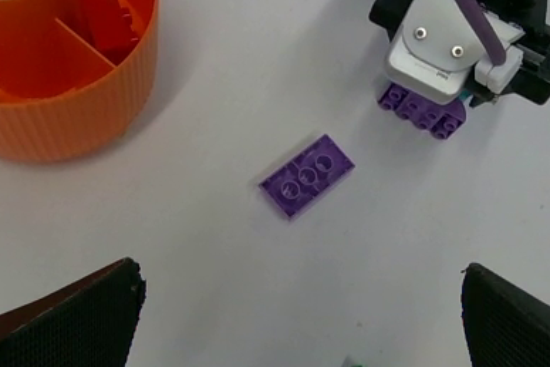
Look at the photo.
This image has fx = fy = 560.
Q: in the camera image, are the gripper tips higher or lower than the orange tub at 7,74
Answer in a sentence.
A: The gripper tips are lower in the camera image.
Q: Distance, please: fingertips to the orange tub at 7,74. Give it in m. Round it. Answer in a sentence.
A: Measured at the fingertips, my distance to the orange tub at 7,74 is 0.26 m.
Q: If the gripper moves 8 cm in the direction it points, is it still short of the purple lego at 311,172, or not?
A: yes
